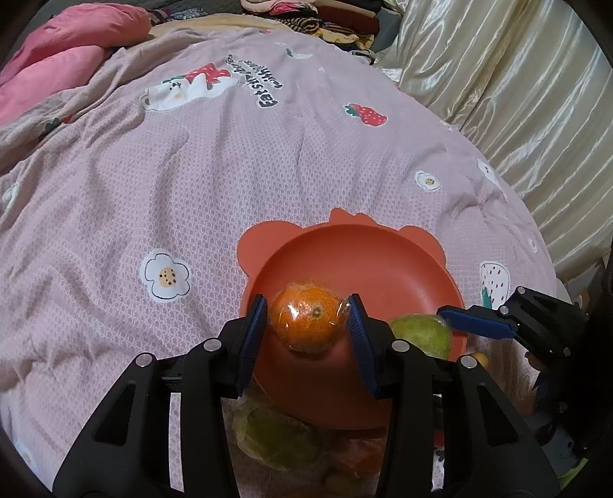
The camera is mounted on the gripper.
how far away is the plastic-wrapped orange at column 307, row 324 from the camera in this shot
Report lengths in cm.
10.4 cm.

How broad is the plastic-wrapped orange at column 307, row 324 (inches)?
1.5 in.

